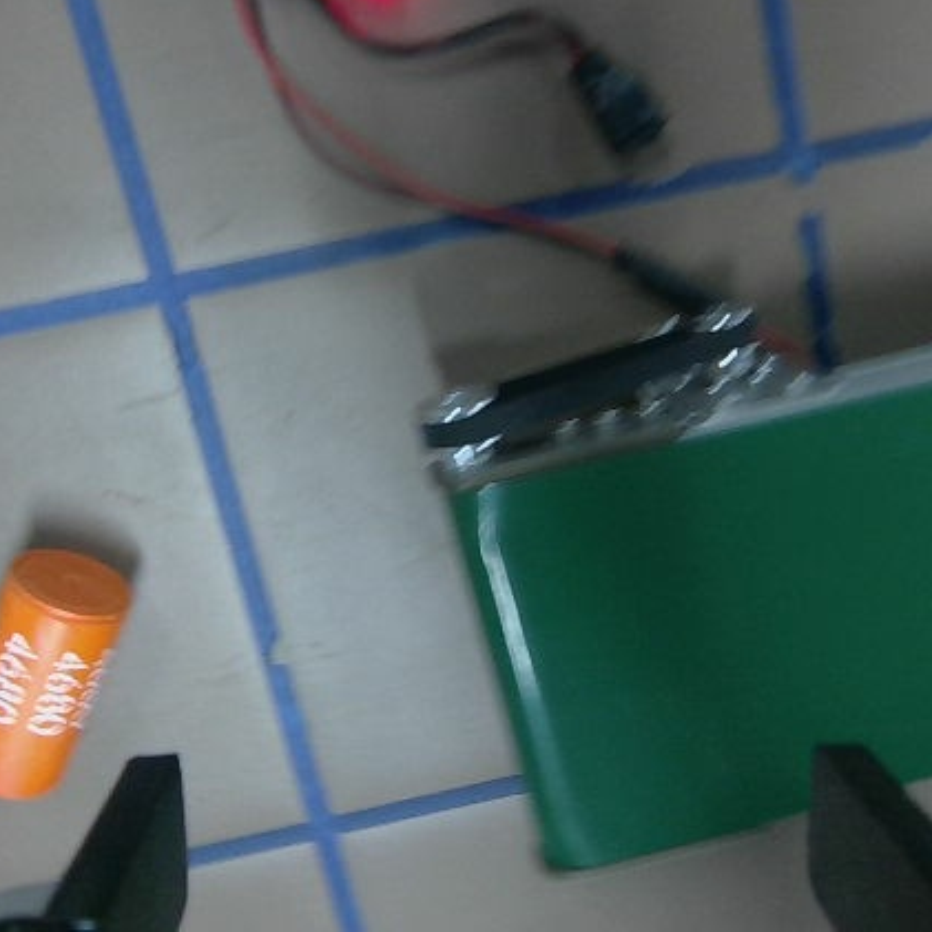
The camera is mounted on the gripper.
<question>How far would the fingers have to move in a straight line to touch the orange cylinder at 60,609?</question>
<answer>About 24.3 centimetres</answer>
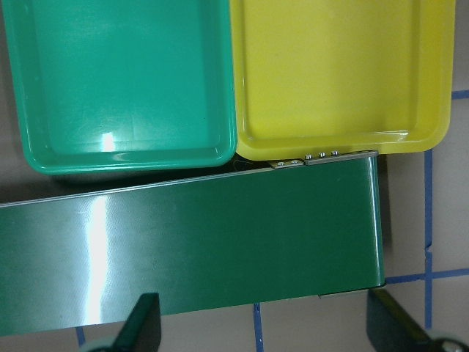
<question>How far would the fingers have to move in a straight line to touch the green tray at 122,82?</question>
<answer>About 33.6 centimetres</answer>
